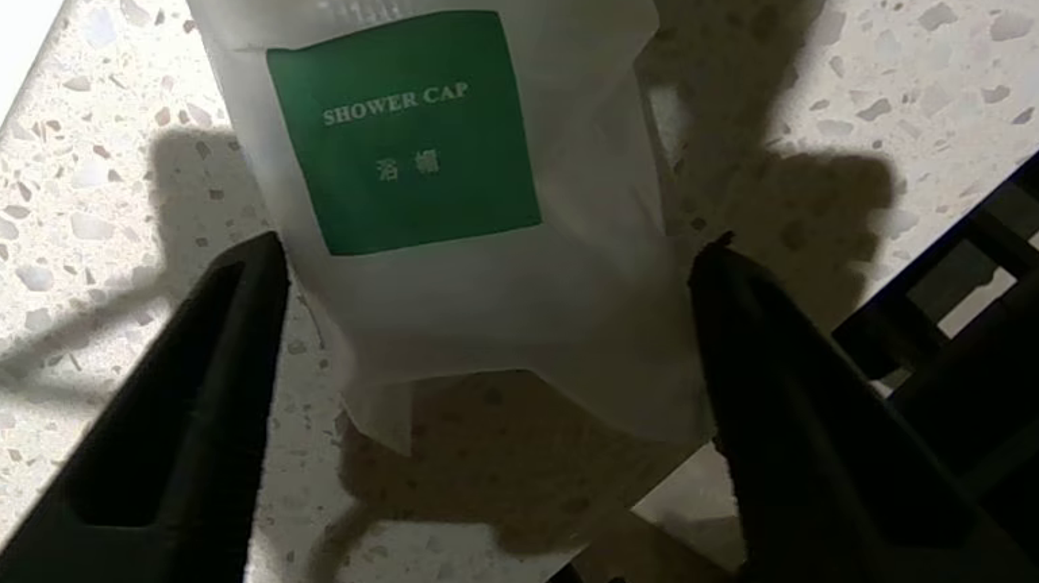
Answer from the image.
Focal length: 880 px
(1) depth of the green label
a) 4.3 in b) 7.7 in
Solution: a
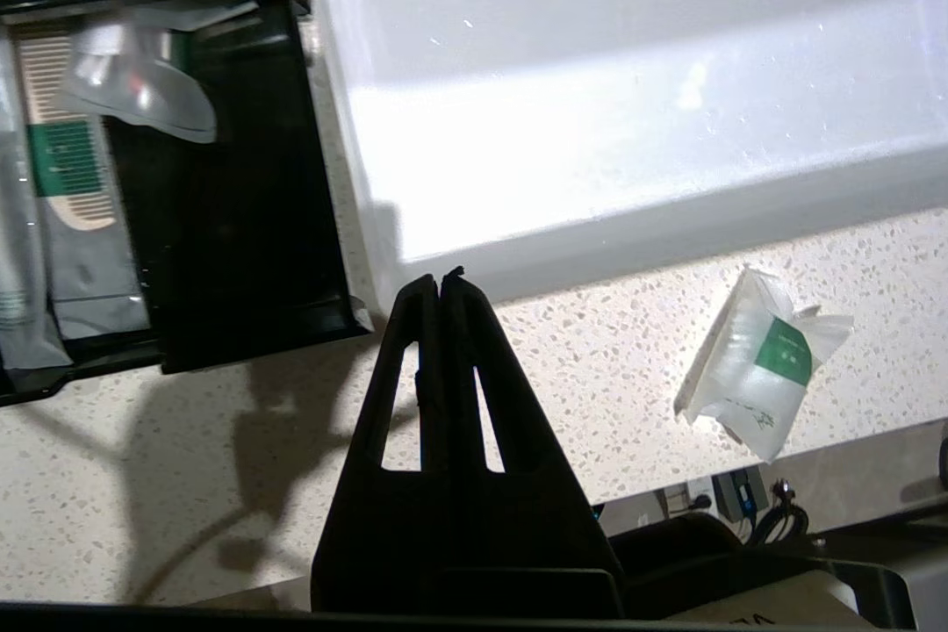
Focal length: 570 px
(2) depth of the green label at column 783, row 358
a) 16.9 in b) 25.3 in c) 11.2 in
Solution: c
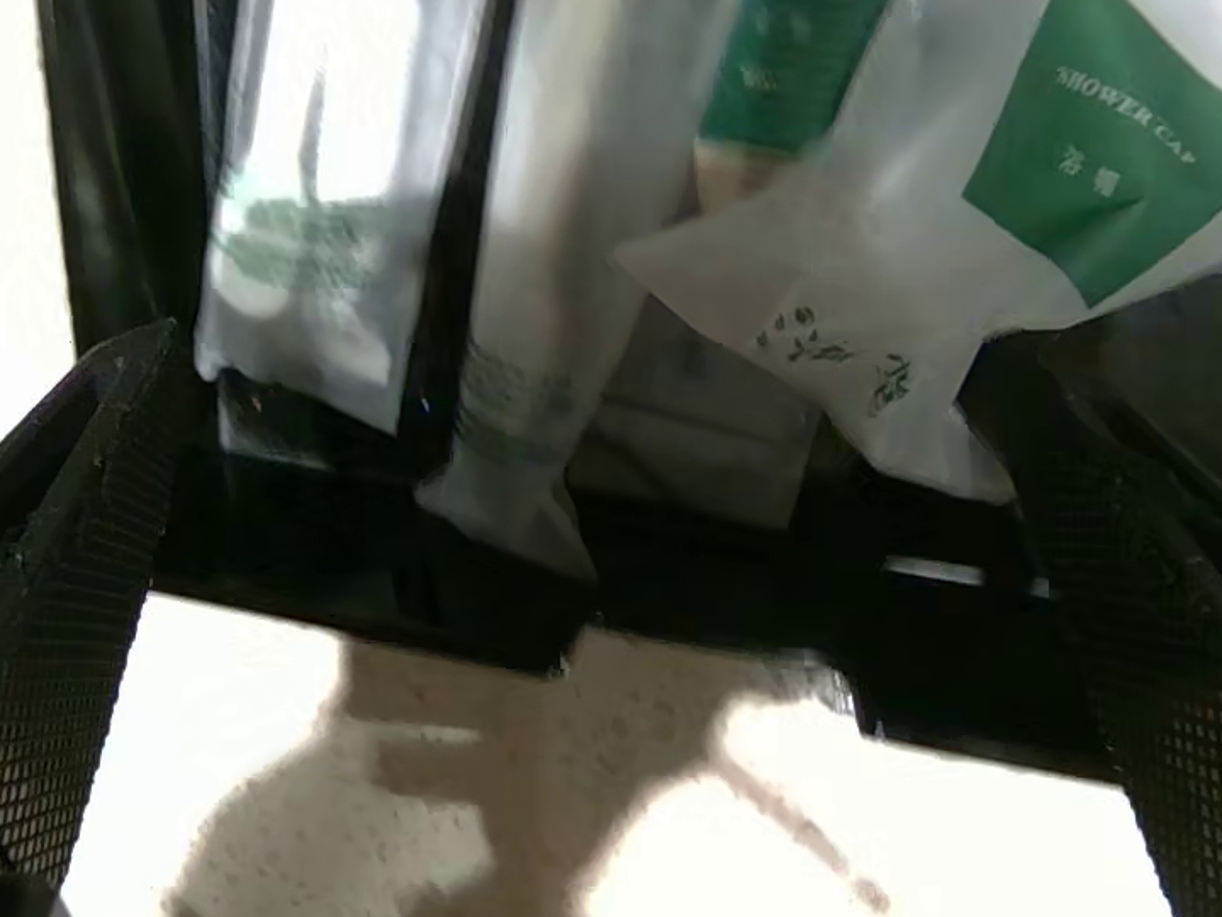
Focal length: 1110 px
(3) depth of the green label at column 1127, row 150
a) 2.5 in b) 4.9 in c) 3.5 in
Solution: b
